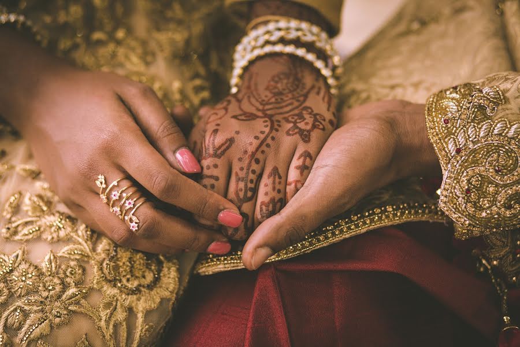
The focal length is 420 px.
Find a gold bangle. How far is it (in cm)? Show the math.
Position in the image: (285, 51)
Opposite edges: (237, 65), (331, 70)
Apparent span = sqrt((331 - 237)**2 + (70 - 65)**2) = 94 px
Physical span ~ 6.4 cm
Distance = focal length * physical span / apparent span = 420 * 6.4 / 94 = 28.6 cm
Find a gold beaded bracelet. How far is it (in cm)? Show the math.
Position in the image: (286, 33)
Opposite edges: (237, 45), (337, 52)
Apparent span = sqrt((337 - 237)**2 + (52 - 45)**2) = 100 px
Physical span ~ 7.0 cm
Distance = focal length * physical span / apparent span = 420 * 7.0 / 100 = 29.4 cm
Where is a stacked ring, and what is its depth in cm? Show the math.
Position in the image: (122, 200)
Opposite edges: (97, 176), (138, 228)
Apparent span = sqrt((138 - 97)**2 + (228 - 176)**2) = 66 px
Physical span ~ 3.4 cm
Distance = focal length * physical span / apparent span = 420 * 3.4 / 66 = 21.6 cm
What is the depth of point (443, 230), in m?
0.242
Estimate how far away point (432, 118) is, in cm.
21.8
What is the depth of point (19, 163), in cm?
25.8
